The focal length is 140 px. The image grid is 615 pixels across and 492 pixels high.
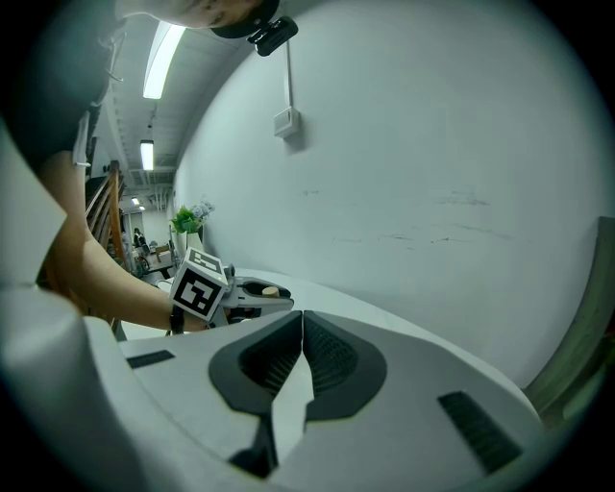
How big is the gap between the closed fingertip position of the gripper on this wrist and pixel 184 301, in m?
0.15

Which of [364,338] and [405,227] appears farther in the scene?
[405,227]

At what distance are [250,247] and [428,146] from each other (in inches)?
30.01

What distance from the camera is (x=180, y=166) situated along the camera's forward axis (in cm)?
201.6

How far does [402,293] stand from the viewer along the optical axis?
12.53 inches

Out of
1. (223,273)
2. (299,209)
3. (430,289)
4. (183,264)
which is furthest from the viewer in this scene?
(299,209)

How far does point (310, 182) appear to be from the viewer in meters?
0.42

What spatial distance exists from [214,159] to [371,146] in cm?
106.0

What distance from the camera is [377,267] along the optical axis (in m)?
0.35

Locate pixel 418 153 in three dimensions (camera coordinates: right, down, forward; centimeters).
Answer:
(24.0, -19.6, 24.0)

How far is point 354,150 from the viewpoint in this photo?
1.071ft

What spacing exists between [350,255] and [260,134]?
0.61 m

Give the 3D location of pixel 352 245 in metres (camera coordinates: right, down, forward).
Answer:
(0.120, 0.005, 0.385)

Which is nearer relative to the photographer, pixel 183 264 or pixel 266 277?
pixel 183 264

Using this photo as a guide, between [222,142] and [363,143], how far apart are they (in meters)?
0.92

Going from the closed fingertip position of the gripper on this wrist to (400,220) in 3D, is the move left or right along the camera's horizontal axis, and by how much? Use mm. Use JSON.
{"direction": "right", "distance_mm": 218}

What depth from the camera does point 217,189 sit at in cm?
87.0

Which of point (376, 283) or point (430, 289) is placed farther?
point (376, 283)

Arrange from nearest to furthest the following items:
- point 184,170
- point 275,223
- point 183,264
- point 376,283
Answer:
point 183,264 < point 376,283 < point 275,223 < point 184,170

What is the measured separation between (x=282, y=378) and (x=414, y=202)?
366 millimetres

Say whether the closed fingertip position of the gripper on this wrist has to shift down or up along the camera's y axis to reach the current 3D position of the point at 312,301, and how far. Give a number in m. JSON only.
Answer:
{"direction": "down", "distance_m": 0.111}

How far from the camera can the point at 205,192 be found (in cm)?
106.7

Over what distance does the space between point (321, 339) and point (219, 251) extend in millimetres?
1148

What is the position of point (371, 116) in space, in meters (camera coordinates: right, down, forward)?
(0.158, -0.316, 0.276)

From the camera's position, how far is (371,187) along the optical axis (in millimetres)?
324

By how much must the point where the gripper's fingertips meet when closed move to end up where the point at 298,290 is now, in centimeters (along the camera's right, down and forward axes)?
(-2.4, 10.0, 35.3)

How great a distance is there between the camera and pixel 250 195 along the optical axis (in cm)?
63.0
